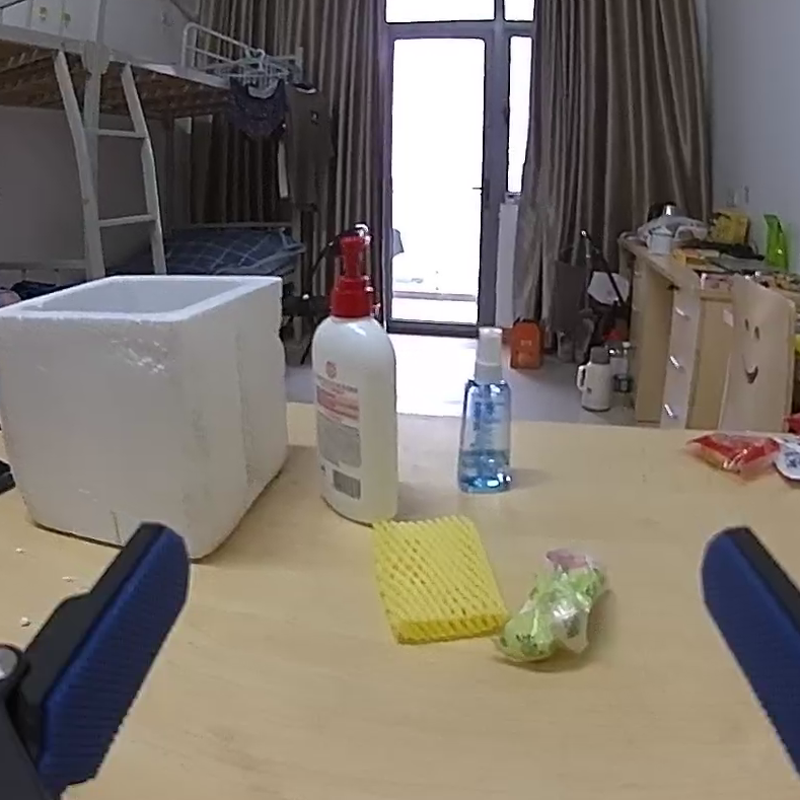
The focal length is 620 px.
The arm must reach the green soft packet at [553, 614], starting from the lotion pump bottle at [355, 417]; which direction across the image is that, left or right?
right

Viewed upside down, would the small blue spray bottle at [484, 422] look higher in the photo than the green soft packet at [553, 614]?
no

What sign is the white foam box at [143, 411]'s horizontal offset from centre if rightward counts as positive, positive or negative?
negative

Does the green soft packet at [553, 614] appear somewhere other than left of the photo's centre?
yes

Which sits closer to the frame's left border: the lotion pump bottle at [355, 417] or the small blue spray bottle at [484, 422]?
the lotion pump bottle

